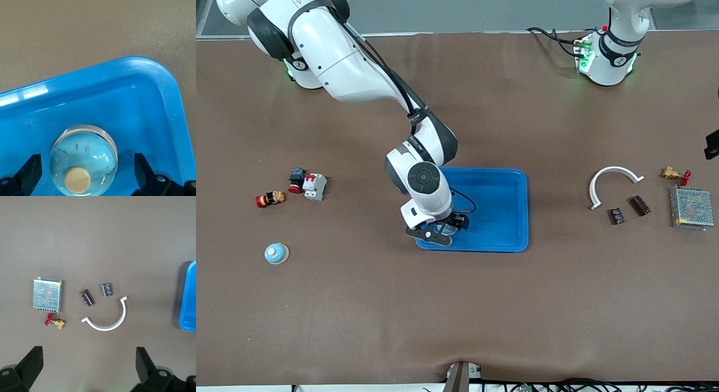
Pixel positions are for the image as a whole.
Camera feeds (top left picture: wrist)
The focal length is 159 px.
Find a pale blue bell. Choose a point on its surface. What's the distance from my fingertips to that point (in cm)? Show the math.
Where the fingertips would meet: pixel (87, 156), depth: about 16.4 cm
Pale blue bell: pixel (84, 158), depth: about 12.3 cm
Ahead = object depth - fingertip depth = 12.3 - 16.4 = -4.1 cm
Right of the fingertips: about 0.0 cm
Down from the fingertips: about -1.3 cm
Distance = sqrt(ahead^2 + right^2 + down^2) = sqrt((-4.1)^2 + 0.0^2 + (-1.3)^2) = 4.3 cm
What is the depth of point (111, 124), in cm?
15.4
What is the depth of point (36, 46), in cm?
15.3
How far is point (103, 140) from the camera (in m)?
0.137
